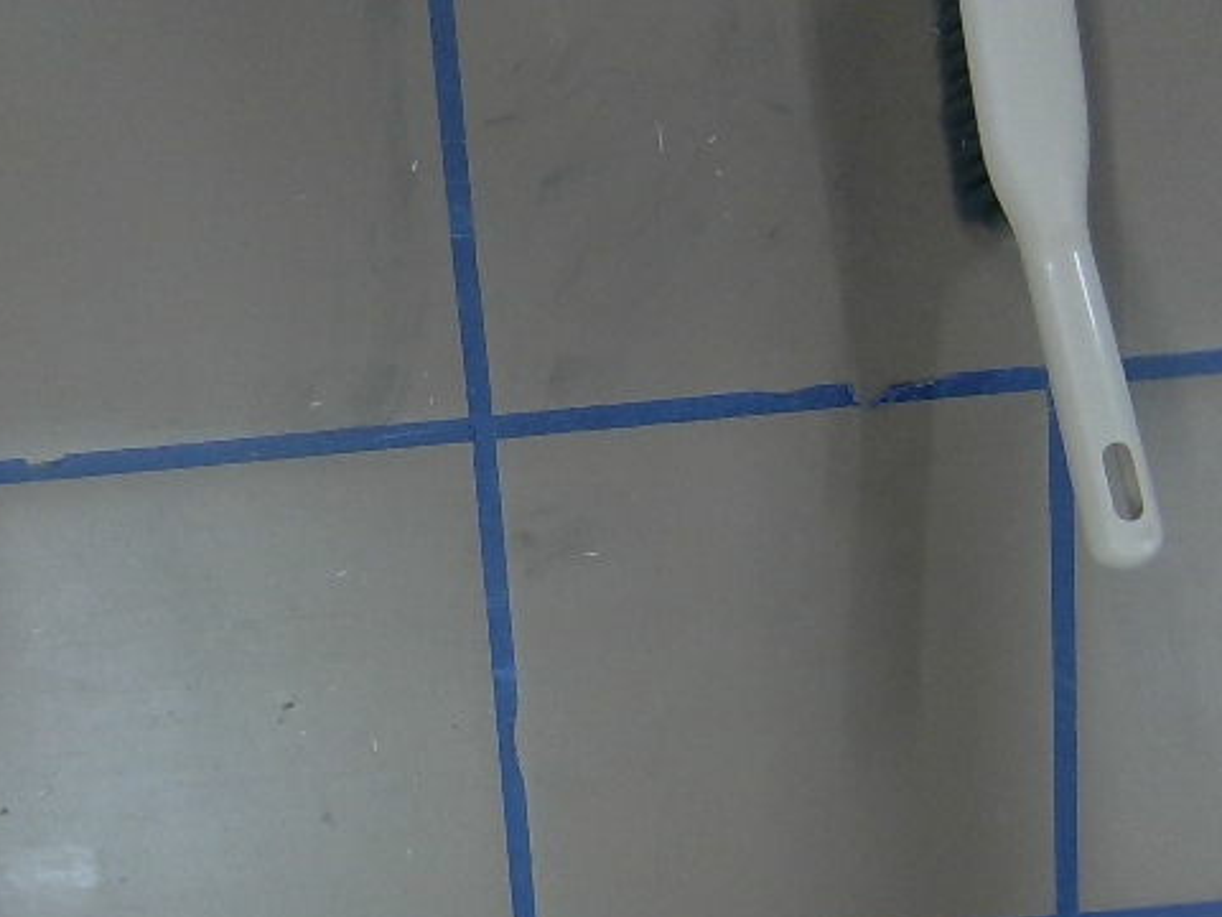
(1) How big is the brush handle along its longest side?
Solution: 4.7 inches
